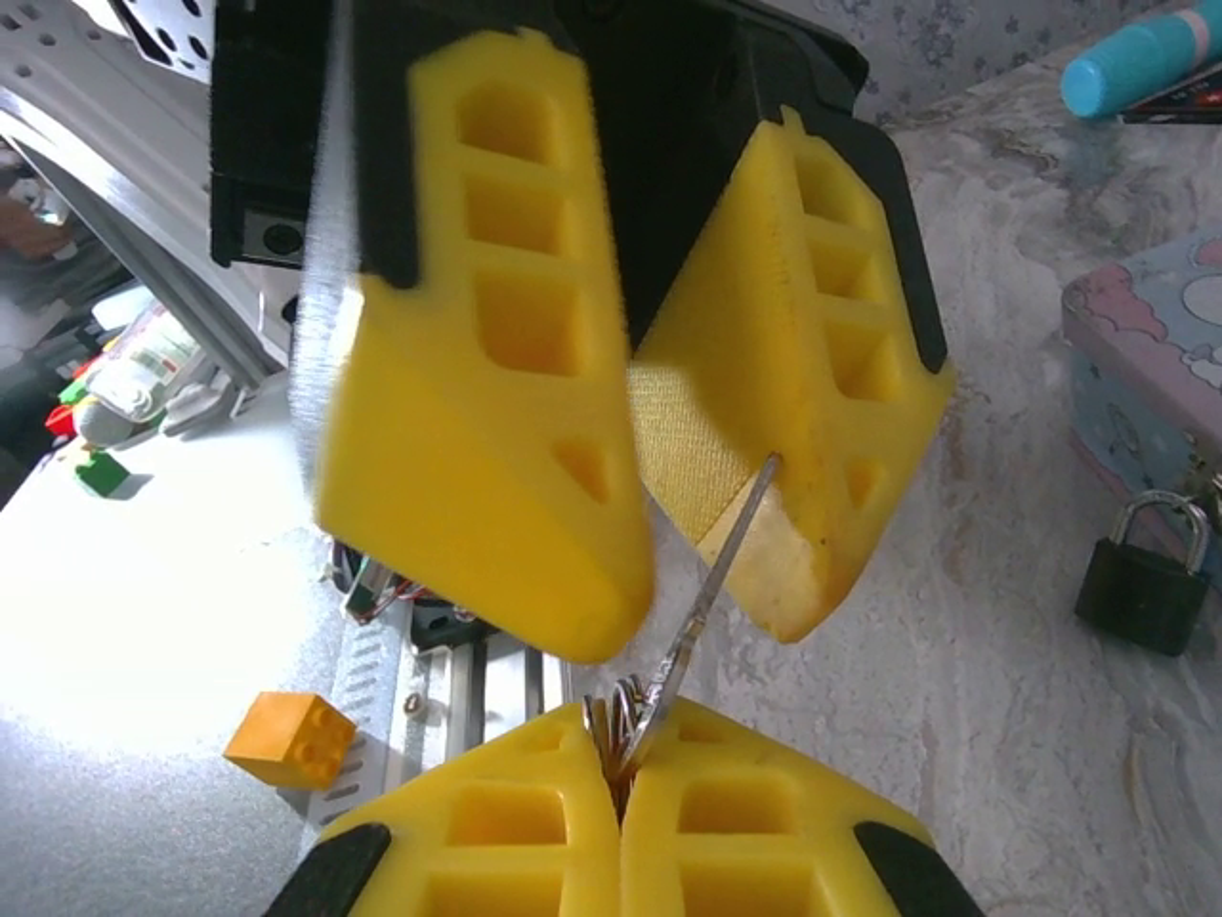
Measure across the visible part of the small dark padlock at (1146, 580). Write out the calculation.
Actual size ≈ 5.0 cm
Edge pixels: (1124, 639), (1179, 495)
Apparent size = √((1179 - 1124)² + (639 - 495)²) = 154 px
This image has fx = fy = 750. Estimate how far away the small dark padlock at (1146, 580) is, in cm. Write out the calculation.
Depth = focal length × actual size / apparent size = 750 × 5.0 / 154 = 24.4 cm
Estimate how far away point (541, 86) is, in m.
0.080
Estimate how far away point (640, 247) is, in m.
0.125
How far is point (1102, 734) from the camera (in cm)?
23.4
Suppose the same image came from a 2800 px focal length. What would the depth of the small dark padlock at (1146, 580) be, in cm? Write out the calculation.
Depth = focal length × actual size / apparent size = 2800 × 5.0 / 154 = 90.9 cm
